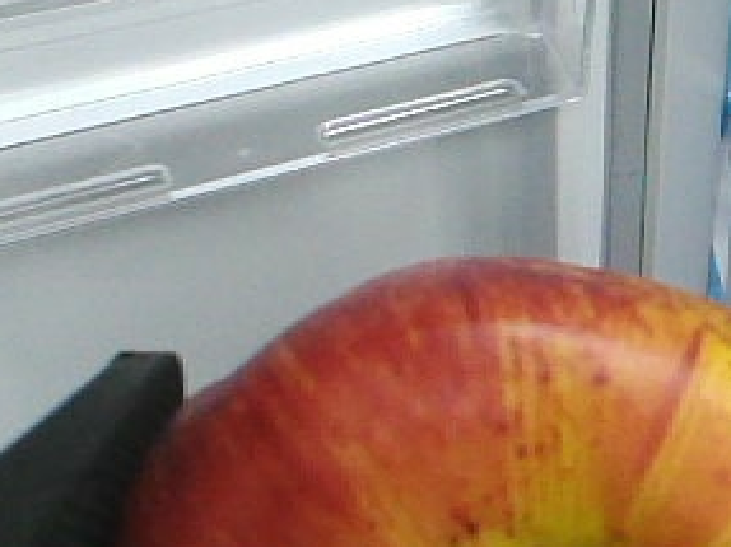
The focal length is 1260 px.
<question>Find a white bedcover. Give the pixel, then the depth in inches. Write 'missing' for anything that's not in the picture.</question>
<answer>missing</answer>
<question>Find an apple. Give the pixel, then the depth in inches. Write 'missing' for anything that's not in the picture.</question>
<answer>(x=523, y=533), 3.7in</answer>
